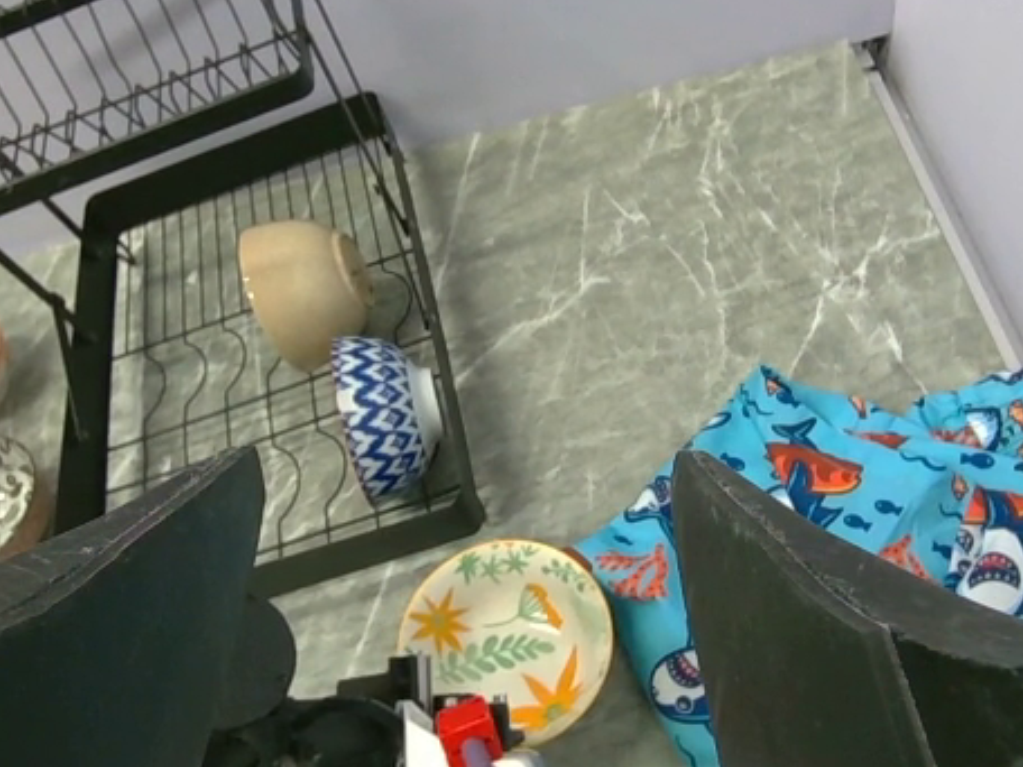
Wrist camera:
Query: Hey, which is nearer the camera, the beige bowl at x=303, y=272 or the blue shark-print cloth at x=972, y=487?
Options: the beige bowl | the blue shark-print cloth
Result: the blue shark-print cloth
Query: The length of the blue zigzag bowl at x=389, y=402 is what?
Options: 34.7 cm | 9.6 cm | 18.2 cm
Result: 9.6 cm
Query: At what distance from the camera does the dish rack at x=185, y=43 appear?
Options: 244.1 cm | 70.2 cm | 106.4 cm | 161.2 cm
Result: 70.2 cm
